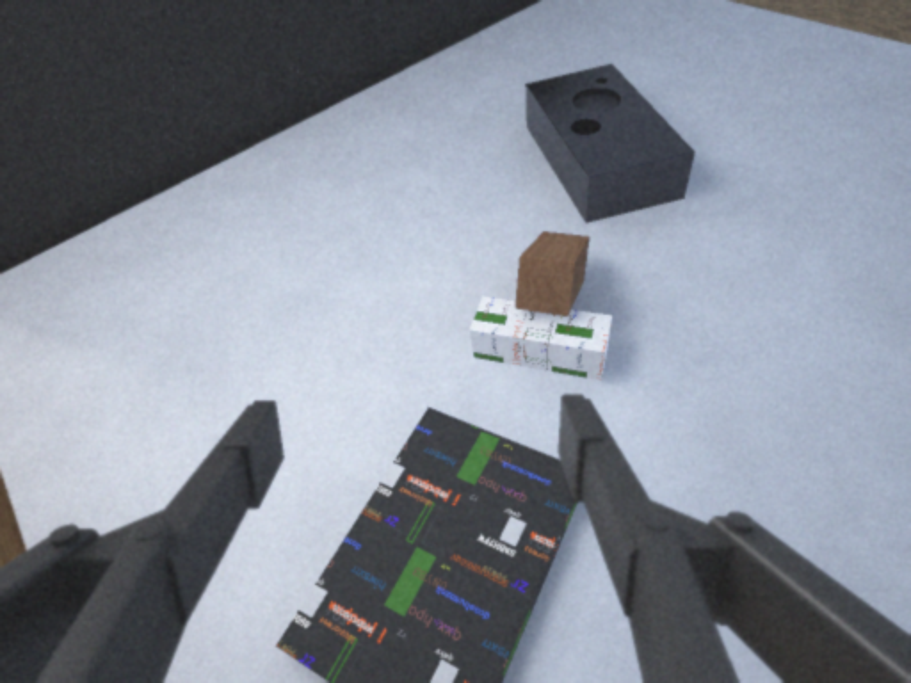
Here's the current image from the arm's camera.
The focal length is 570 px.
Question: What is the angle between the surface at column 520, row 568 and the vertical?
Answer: 90 degrees

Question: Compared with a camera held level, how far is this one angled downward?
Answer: 50 degrees

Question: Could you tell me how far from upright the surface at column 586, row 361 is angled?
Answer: 0 degrees

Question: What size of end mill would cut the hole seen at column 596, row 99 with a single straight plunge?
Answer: 5.2 cm

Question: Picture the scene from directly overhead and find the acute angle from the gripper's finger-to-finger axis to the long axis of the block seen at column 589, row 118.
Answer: 78 degrees

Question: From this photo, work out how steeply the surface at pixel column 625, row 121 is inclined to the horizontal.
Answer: 0 degrees

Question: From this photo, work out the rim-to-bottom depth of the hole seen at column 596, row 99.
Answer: 0.7 cm

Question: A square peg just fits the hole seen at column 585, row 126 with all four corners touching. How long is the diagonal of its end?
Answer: 3.1 cm

